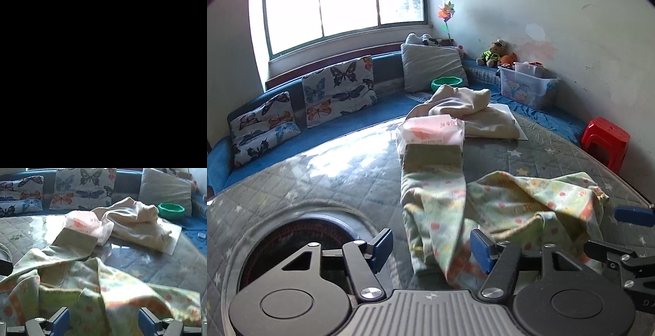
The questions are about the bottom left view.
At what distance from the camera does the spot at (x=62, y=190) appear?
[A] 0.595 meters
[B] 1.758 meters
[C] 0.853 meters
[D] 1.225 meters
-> [B]
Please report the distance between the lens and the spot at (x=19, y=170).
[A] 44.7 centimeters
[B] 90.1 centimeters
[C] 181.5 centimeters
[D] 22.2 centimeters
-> [C]
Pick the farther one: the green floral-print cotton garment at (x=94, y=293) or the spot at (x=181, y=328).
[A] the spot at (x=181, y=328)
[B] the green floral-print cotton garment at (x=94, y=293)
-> [B]
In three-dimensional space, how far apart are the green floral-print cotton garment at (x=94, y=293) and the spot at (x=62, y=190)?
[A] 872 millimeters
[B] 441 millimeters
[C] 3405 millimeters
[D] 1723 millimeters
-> [D]
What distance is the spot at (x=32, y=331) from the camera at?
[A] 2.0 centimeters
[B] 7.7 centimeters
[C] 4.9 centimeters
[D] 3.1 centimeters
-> [B]
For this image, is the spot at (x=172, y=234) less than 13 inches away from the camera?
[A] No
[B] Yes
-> [A]
